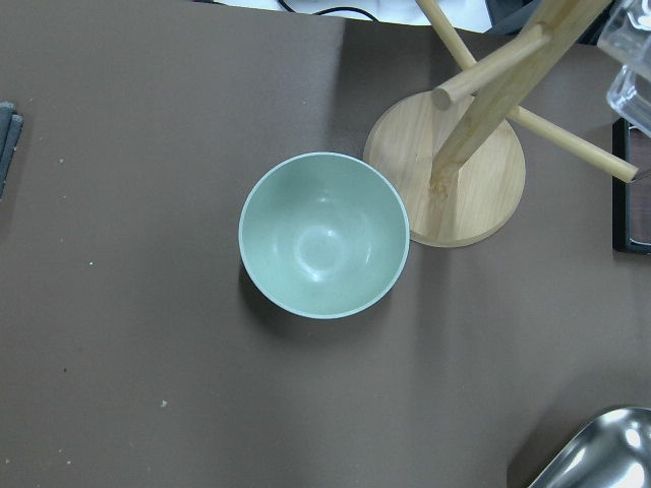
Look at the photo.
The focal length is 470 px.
Let me know the depth of the spot at (338, 182). I need it in centimeters. Reply in plain English. From the look of it, the spot at (338, 182) is 40.0 cm from the camera.
Let me know the depth of the spot at (472, 170). I need it in centimeters. Reply in plain English. From the look of it, the spot at (472, 170) is 42.9 cm from the camera.
Let me know the depth of the spot at (483, 384). I need it in centimeters. Reply in plain English. From the look of it, the spot at (483, 384) is 40.4 cm from the camera.
